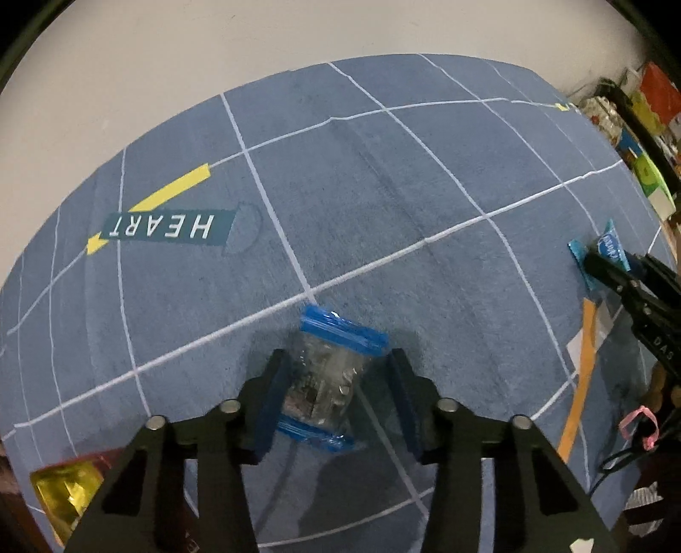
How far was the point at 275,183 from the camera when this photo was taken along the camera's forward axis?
0.161m

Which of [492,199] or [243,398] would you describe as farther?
[492,199]

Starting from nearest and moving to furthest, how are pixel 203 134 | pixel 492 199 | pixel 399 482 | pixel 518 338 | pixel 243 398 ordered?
pixel 243 398, pixel 399 482, pixel 518 338, pixel 492 199, pixel 203 134

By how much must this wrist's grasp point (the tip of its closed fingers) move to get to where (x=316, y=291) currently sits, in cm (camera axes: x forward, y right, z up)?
(0.7, -1.2, 3.4)

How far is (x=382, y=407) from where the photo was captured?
0.392 ft

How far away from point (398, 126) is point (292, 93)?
0.108 m

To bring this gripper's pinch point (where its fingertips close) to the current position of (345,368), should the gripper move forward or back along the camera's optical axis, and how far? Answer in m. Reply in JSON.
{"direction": "back", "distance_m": 0.019}

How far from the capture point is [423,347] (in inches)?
5.04

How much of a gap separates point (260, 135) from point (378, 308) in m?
0.162

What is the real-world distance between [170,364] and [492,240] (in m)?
0.212

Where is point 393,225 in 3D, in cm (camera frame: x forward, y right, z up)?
(14.9, 3.2, 3.8)

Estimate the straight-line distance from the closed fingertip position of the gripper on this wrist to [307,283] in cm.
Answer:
4.2

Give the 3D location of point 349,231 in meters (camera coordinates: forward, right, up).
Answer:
(0.148, 0.006, 0.033)

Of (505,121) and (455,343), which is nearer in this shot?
(455,343)

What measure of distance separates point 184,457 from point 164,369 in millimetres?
83

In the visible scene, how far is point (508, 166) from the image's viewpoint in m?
0.169

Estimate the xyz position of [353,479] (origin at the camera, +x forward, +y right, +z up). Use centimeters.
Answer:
(10.7, 0.7, -9.6)

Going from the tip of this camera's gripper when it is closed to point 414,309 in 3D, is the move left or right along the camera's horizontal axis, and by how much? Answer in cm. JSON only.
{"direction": "right", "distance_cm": 3.9}

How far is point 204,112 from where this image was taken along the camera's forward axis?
7.57 inches

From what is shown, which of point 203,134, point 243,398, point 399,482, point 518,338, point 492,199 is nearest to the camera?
point 243,398

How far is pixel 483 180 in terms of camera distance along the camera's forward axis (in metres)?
0.162

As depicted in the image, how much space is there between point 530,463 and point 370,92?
27.9cm

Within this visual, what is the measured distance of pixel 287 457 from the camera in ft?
0.365

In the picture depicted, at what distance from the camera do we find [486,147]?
174mm

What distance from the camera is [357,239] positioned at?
14.6cm

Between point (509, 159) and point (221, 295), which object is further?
point (509, 159)

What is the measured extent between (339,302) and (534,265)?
134mm
